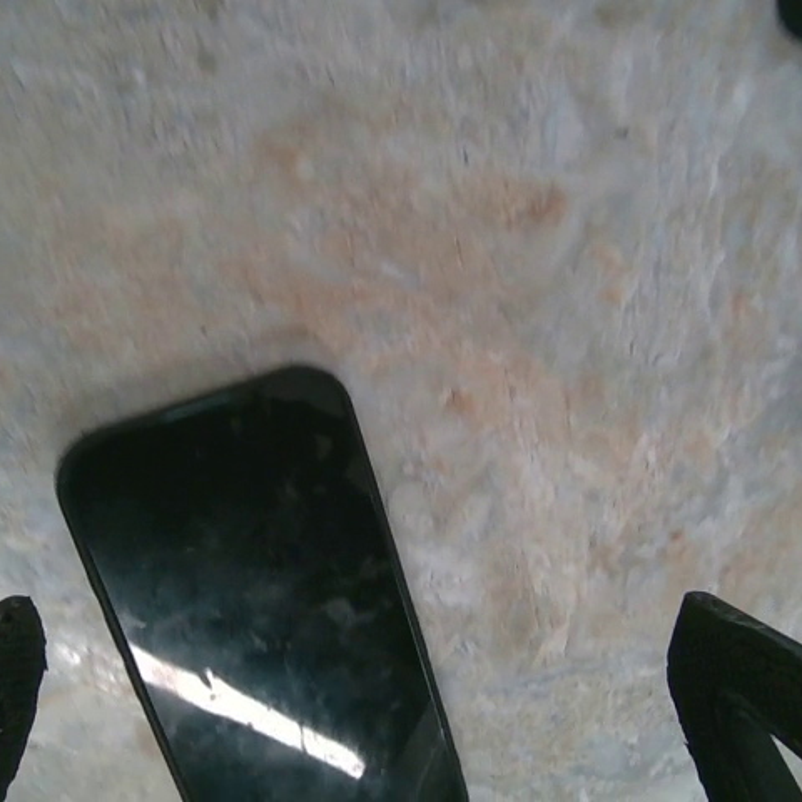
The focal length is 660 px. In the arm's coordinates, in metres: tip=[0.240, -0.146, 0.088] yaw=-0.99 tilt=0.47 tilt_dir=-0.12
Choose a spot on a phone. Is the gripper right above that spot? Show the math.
Phone: at (226, 518)
Spot straight below the gripper: (260, 497)
Gap right in the picture ≈ -0.009 m
Gap up in the picture ≈ -0.005 m
Picture right, in the arm's axes = (cos(yaw), sin(yaw)) = (cos(-0.99), sin(-0.99)) = (0.549, -0.836)
Picture up, in the arm's axes = (-sin(yaw), cos(yaw)) = (0.836, 0.549)
Move = gap right · picture right + gap up · picture up = -0.009 · (0.549, -0.836) + (-0.005) · (0.836, 0.549) = (-0.009, 0.005) m
New position = tip + move = (0.240, -0.146) + (-0.009, 0.005) = (0.231, -0.141) m
Distance to move = √((-0.009)² + 0.005²) = 0.010 m
Lined up (within 0.02 m)? 0.010 < 0.02, so yes
